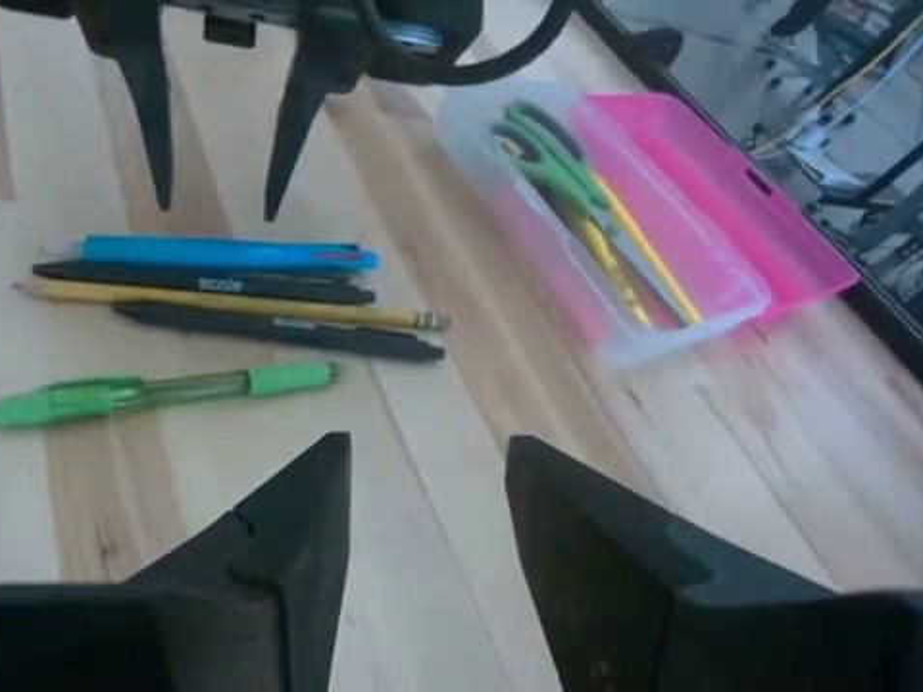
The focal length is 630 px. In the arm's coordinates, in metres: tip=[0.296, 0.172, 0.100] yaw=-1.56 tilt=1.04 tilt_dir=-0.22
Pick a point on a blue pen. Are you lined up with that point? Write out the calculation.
Blue pen: at (227, 254)
Spot straight below the gripper: (267, 621)
Offset right in the picture ≈ -0.035 m
Offset up in the picture ≈ 0.149 m
Picture right, in the arm's axes = (cos(yaw), sin(yaw)) = (cos(-1.56), sin(-1.56)) = (0.011, -1.000)
Picture up, in the arm's axes = (-sin(yaw), cos(yaw)) = (1.000, 0.011)
Move = offset right · picture right + offset up · picture up = -0.035 · (0.011, -1.000) + 0.149 · (1.000, 0.011) = (0.149, 0.037) m
New position = tip + move = (0.296, 0.172) + (0.149, 0.037) = (0.445, 0.209) m
Length of the move = √(0.149² + 0.037²) = 0.154 m
Lined up (within 0.02 m)? 0.154 ≥ 0.02, so no
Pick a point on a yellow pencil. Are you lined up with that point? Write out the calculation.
Yellow pencil: at (237, 304)
Spot straight below the gripper: (267, 621)
Offset right in the picture ≈ -0.027 m
Offset up in the picture ≈ 0.126 m
Picture right, in the arm's axes = (cos(yaw), sin(yaw)) = (cos(-1.56), sin(-1.56)) = (0.011, -1.000)
Picture up, in the arm's axes = (-sin(yaw), cos(yaw)) = (1.000, 0.011)
Move = offset right · picture right + offset up · picture up = -0.027 · (0.011, -1.000) + 0.126 · (1.000, 0.011) = (0.126, 0.028) m
New position = tip + move = (0.296, 0.172) + (0.126, 0.028) = (0.422, 0.200) m
Length of the move = √(0.126² + 0.028²) = 0.129 m
Lined up (within 0.02 m)? 0.129 ≥ 0.02, so no
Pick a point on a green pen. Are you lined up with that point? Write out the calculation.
Green pen: at (141, 396)
Spot straight below the gripper: (267, 621)
Offset right in the picture ≈ -0.055 m
Offset up in the picture ≈ 0.071 m
Picture right, in the arm's axes = (cos(yaw), sin(yaw)) = (cos(-1.56), sin(-1.56)) = (0.011, -1.000)
Picture up, in the arm's axes = (-sin(yaw), cos(yaw)) = (1.000, 0.011)
Move = offset right · picture right + offset up · picture up = -0.055 · (0.011, -1.000) + 0.071 · (1.000, 0.011) = (0.070, 0.056) m
New position = tip + move = (0.296, 0.172) + (0.070, 0.056) = (0.366, 0.228) m
Length of the move = √(0.070² + 0.056²) = 0.090 m
Lined up (within 0.02 m)? 0.090 ≥ 0.02, so no
